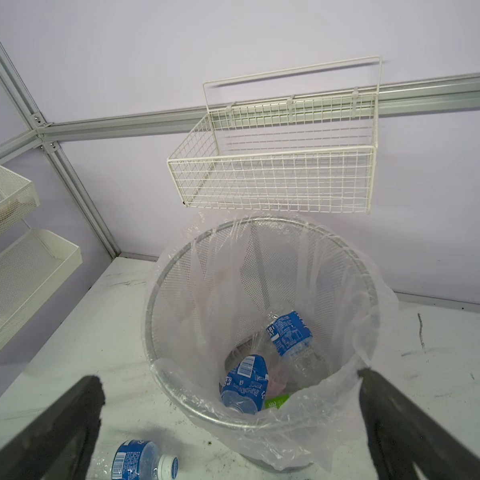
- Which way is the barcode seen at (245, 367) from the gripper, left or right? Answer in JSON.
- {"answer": "right"}
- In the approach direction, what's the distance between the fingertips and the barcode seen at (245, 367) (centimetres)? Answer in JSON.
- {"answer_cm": 23.9}
